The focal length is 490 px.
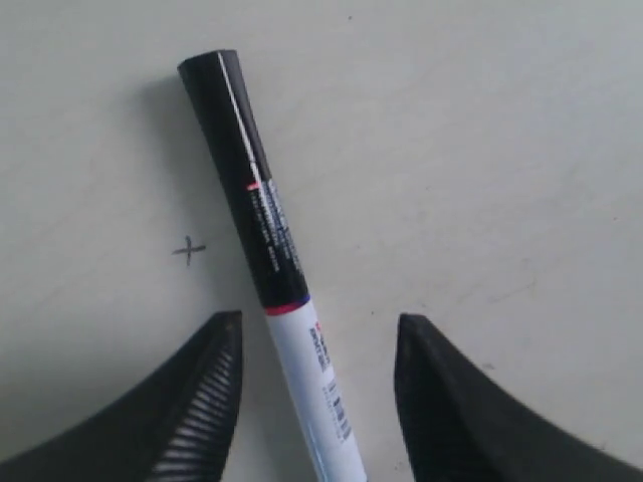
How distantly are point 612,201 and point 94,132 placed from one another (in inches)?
6.24

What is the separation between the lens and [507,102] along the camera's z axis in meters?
0.150

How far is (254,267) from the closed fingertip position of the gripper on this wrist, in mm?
35

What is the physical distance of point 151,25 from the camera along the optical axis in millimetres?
141

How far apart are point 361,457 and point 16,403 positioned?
0.363 ft

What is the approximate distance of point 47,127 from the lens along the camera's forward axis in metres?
0.144

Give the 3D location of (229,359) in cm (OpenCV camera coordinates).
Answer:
(-1.9, 2.9, 10.3)

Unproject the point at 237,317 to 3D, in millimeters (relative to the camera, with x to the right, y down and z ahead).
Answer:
(-19, 23, 112)

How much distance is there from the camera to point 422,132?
150mm

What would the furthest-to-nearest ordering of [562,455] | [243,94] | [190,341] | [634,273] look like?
[634,273] > [243,94] > [190,341] > [562,455]

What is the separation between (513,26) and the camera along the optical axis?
0.483 feet

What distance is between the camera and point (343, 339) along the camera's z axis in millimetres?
158

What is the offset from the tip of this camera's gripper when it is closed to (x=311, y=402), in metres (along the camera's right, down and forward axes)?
(-0.004, 0.022, 0.027)

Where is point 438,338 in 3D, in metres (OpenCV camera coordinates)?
(0.024, 0.025, 0.102)

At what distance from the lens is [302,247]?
153mm

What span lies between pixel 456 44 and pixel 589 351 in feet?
0.354

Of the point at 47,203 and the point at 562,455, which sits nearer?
the point at 562,455

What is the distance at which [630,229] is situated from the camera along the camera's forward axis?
15.8 centimetres

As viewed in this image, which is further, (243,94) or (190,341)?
(243,94)

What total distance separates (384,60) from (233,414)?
4.10 inches

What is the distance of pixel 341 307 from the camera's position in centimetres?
15.7

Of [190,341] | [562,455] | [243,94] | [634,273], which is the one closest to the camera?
[562,455]

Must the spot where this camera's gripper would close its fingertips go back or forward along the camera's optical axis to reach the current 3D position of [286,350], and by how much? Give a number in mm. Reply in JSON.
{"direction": "forward", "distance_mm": 26}

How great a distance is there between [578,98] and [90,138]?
145 millimetres

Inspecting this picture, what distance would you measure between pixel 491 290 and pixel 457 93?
0.063 meters

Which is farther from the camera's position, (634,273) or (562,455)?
(634,273)

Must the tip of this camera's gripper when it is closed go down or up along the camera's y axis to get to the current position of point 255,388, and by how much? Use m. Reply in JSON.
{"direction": "down", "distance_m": 0.022}
